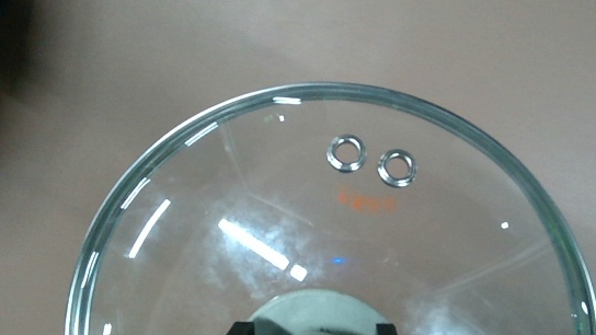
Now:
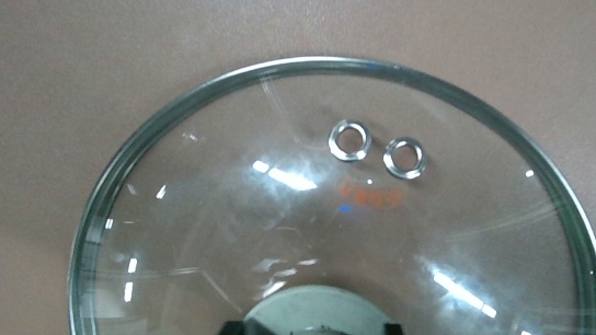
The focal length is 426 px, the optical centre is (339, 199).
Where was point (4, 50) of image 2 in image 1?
[134, 122]
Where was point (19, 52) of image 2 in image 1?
[140, 122]
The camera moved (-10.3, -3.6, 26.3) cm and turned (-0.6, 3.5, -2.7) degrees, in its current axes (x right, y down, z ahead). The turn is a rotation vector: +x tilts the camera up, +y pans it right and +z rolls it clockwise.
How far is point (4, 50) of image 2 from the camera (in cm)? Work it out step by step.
In image 1: (134, 122)
Lens distortion: small
Without the rotation = (134, 122) rotated by (0.6, -3.5, 2.7) degrees = (105, 104)
Disparity in x = 105 − 4 = 101 px
Pixels from centre = 105 − 339 = -234 px
Depth = (focal length × move right − pixels from centre × move ahead) ÷ disparity = (426 × (-10.3) − (-234) × 26.3) ÷ 101 = (-4387.8 − (-6154.2)) ÷ 101 = 1766.4 ÷ 101 = 17.5 cm
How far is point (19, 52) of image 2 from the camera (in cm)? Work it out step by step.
In image 1: (140, 122)
Lens distortion: small
Without the rotation = (140, 122) rotated by (0.6, -3.5, 2.7) degrees = (111, 105)
Disparity in x = 111 − 19 = 92 px
Pixels from centre = 111 − 339 = -228 px
Depth = (focal length × move right − pixels from centre × move ahead) ÷ disparity = (426 × (-10.3) − (-228) × 26.3) ÷ 92 = (-4387.8 − (-5996.4)) ÷ 92 = 1608.6 ÷ 92 = 17.5 cm
